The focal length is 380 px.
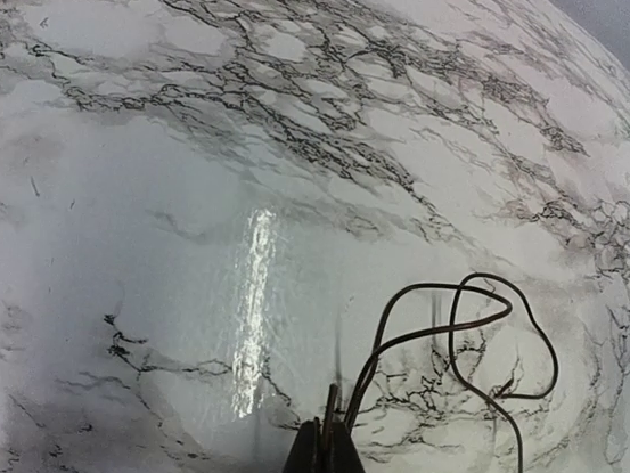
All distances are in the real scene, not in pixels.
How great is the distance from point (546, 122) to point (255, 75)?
0.22m

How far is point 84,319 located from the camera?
10.4cm

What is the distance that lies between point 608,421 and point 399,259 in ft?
0.58

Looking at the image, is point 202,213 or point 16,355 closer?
point 16,355

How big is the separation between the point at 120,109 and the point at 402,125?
0.425 ft

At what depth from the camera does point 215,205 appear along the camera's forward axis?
133 millimetres

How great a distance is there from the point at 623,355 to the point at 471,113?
0.622 ft

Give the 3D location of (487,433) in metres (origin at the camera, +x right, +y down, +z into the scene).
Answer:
(0.072, 0.083, 0.137)

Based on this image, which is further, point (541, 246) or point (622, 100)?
point (622, 100)

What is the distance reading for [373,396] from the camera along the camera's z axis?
12.8 centimetres

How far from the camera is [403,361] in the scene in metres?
0.14

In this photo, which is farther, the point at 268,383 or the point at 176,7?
the point at 176,7

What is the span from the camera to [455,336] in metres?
0.15

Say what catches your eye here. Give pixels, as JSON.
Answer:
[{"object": "single black cable", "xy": [452, 328]}]

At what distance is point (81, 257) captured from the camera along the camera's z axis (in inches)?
4.34

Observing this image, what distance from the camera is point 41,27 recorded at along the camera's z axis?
0.13 metres

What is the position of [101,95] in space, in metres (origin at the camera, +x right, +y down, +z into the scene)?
(-0.086, -0.057, 0.132)

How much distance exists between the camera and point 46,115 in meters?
0.12
